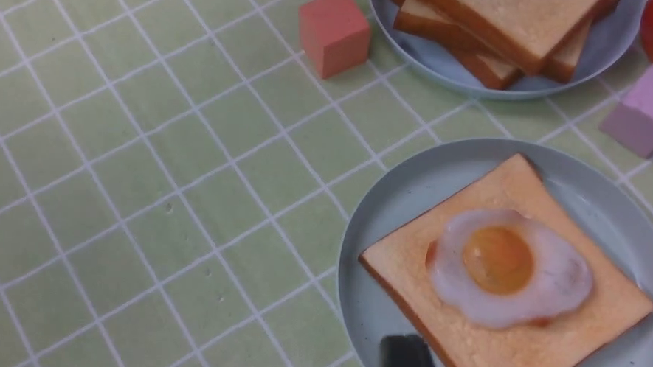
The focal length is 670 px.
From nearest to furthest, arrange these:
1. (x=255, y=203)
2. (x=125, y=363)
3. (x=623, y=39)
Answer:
(x=125, y=363) → (x=255, y=203) → (x=623, y=39)

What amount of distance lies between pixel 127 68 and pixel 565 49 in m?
0.285

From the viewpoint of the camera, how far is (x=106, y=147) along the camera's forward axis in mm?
429

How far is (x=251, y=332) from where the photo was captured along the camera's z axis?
375 millimetres

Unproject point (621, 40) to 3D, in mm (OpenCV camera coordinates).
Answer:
(194, -93, 462)

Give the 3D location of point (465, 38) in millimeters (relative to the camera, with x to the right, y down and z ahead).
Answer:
(88, -92, 440)

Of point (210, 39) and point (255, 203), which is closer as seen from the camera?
point (255, 203)

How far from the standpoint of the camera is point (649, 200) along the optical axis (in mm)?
422

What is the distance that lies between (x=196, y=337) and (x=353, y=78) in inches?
7.99

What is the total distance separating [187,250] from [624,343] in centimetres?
25.3

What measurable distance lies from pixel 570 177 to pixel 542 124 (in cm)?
4.6

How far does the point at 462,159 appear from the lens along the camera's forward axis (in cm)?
42.3

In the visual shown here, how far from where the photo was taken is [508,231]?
384mm

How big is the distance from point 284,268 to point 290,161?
0.074 m

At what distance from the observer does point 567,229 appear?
0.391 meters

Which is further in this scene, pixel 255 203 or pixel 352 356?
pixel 255 203

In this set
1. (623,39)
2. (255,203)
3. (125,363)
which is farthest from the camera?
(623,39)

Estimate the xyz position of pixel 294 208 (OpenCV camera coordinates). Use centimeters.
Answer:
(-2.0, 1.5, 41.3)

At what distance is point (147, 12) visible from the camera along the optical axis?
0.482 m

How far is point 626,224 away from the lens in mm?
402

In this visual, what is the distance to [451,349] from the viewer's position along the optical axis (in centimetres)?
35.6

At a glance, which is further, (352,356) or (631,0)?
(631,0)

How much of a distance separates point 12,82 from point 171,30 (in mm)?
114
